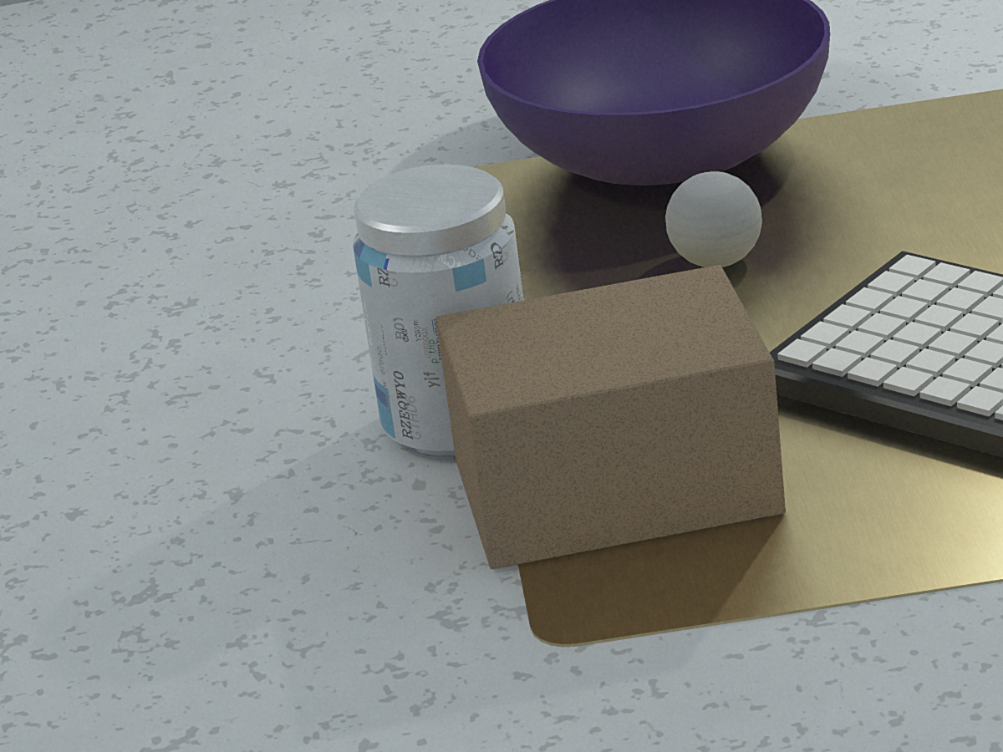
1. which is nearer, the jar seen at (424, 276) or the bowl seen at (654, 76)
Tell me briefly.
I'd say the jar.
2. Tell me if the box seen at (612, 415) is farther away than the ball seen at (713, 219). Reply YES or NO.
NO.
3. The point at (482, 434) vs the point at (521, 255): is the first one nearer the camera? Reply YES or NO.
YES.
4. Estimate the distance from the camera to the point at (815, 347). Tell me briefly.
Looks like 4.3 feet.
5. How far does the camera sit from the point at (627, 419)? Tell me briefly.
The point at (627, 419) sits about 3.8 feet away.
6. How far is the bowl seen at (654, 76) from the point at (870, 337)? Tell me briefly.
Approximately 1.1 feet.
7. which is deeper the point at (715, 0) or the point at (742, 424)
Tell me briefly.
The point at (715, 0) is the farther one.
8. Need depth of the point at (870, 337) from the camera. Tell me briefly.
The depth is 4.3 feet.
